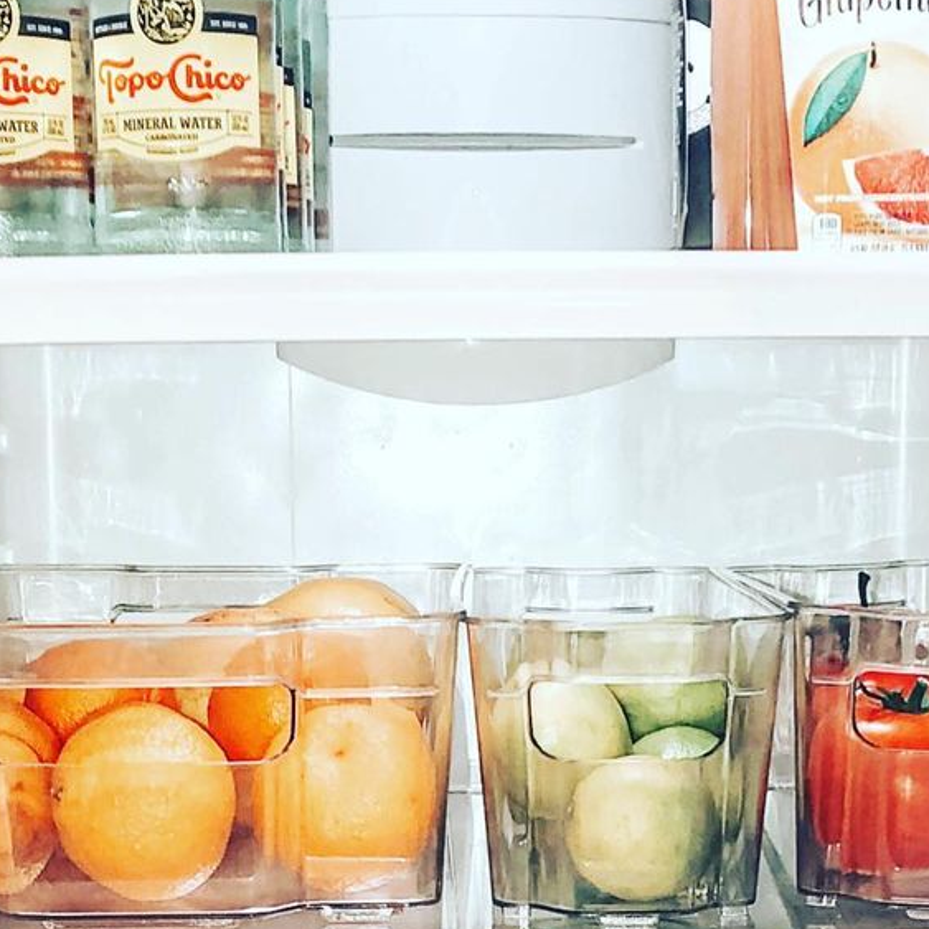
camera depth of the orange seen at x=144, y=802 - 1.07 m
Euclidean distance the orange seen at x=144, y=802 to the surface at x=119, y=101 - 0.23 m
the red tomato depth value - 1.08 m
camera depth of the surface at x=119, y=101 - 1.08 m
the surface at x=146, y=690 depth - 1.08 m
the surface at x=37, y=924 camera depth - 1.09 m
